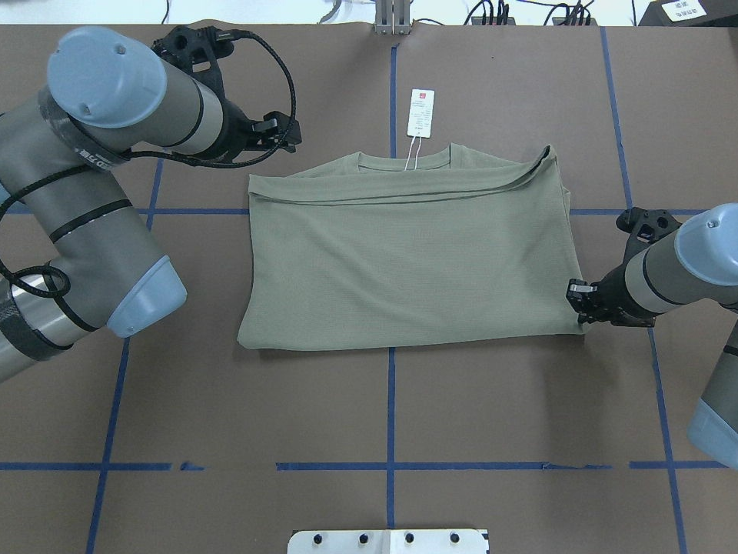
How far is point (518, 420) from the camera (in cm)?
78.5
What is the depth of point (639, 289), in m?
0.603
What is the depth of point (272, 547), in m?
0.716
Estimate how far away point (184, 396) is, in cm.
78.9
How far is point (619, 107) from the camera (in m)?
0.981
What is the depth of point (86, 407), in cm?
78.4
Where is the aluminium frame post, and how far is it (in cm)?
(392, 17), 99.4 cm
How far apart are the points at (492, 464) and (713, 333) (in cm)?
40.0
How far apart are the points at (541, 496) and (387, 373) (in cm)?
27.4
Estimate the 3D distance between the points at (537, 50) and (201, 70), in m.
0.690
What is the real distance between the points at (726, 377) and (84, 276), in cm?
61.4
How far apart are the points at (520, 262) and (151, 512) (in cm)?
64.2
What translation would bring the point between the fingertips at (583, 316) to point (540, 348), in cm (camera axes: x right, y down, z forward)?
-6.1, 4.9, 1.2
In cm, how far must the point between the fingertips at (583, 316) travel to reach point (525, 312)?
8.5
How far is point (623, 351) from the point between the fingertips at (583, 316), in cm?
8.5
